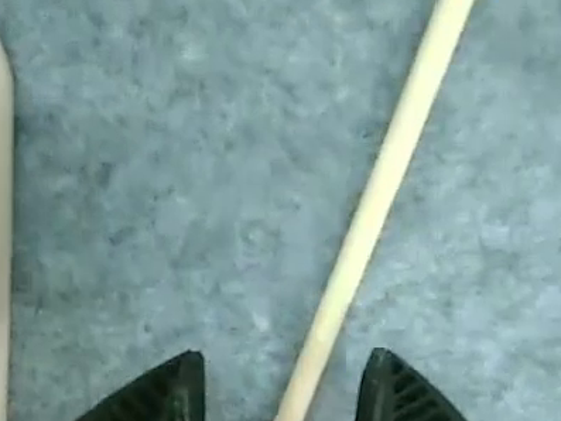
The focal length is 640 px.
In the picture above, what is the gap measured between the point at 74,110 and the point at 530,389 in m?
0.11

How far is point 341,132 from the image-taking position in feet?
0.40

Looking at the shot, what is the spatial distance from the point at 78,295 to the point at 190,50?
5.3 cm

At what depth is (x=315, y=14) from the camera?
115 millimetres

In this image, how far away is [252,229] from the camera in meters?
0.12

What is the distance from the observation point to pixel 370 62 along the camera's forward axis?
0.12 m

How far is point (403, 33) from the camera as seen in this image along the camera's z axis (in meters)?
0.12

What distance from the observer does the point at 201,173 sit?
12.1cm

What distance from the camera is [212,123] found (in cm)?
11.9

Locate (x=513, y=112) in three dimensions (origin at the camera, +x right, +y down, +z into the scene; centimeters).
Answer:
(4.3, -1.8, 12.1)

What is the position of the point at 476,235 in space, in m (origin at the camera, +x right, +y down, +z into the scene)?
(0.038, 0.005, 0.127)

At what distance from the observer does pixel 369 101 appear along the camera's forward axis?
11.9 cm

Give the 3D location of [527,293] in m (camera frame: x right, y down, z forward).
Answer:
(0.050, 0.017, 0.130)

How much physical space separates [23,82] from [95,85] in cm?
1.3

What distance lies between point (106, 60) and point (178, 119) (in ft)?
0.05

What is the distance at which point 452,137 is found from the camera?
0.12 metres

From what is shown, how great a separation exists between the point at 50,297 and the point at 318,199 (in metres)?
0.06

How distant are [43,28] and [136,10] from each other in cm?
1.7
